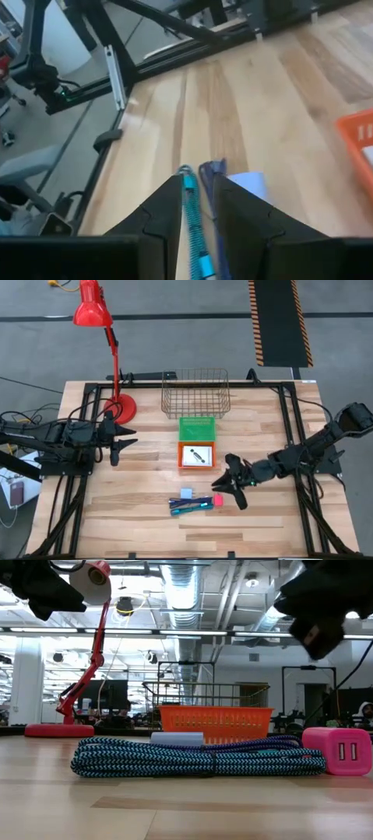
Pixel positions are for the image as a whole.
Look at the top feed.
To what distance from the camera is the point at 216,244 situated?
0.777ft

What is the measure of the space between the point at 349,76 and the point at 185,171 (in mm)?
258

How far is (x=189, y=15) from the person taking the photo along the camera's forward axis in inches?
33.21

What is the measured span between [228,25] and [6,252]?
0.67 meters

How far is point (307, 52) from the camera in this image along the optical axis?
432mm

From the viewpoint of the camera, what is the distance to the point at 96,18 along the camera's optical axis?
0.52 metres

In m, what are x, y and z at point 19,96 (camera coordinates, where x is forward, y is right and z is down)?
(3.521, -2.423, -0.624)

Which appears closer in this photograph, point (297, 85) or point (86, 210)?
point (86, 210)

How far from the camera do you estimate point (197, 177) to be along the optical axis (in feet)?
1.03

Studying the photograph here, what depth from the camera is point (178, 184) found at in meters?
0.09

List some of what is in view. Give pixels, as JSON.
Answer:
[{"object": "cable", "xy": [192, 225]}]

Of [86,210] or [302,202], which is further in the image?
[86,210]

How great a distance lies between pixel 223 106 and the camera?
0.41 meters

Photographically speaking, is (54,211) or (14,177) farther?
(14,177)

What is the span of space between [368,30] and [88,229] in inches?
20.22

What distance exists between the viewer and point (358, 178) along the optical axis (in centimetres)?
24.0

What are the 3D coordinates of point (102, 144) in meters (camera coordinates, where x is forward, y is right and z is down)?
(0.454, -0.154, 0.009)

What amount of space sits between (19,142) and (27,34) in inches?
93.84
